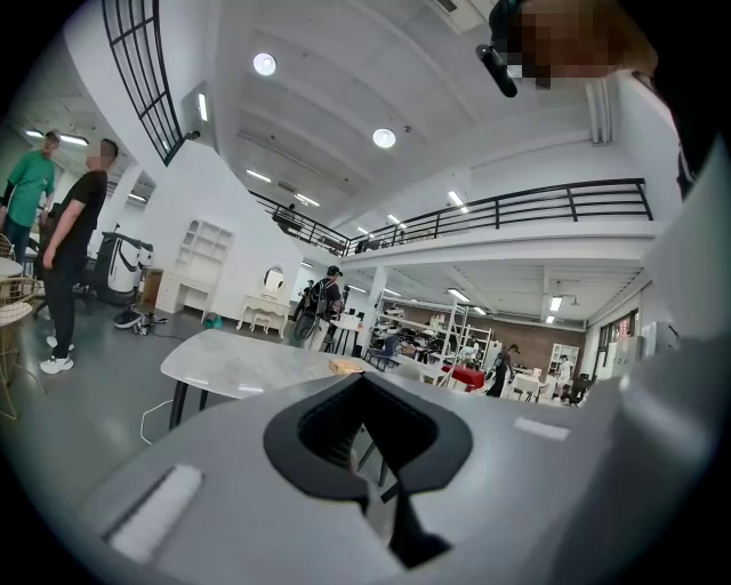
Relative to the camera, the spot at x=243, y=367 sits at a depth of 25.9 inches.
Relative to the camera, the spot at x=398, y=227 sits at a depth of 200.2 inches.
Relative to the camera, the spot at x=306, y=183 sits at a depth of 282.4 inches.
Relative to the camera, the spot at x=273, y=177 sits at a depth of 274.7 inches.
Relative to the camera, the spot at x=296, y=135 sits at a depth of 186.6 inches.
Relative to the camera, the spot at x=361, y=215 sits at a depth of 297.9 inches.
